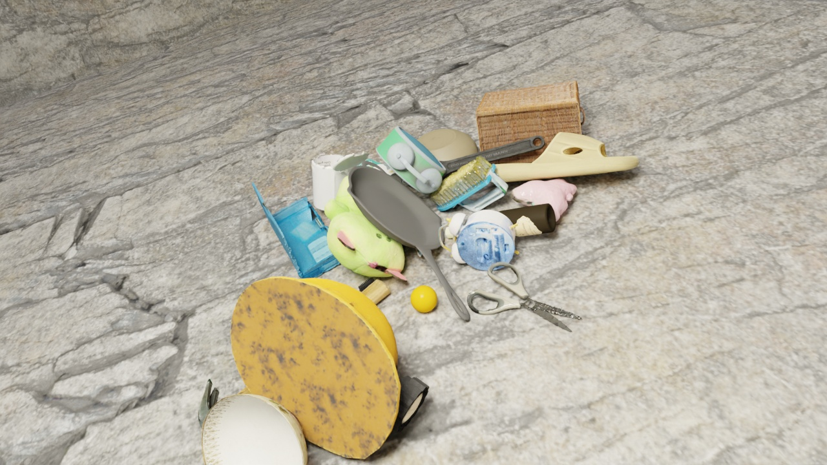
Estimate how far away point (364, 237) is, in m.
0.931
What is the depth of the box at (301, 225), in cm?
107.7
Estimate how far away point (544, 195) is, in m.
0.955
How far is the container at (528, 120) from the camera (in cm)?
112.2
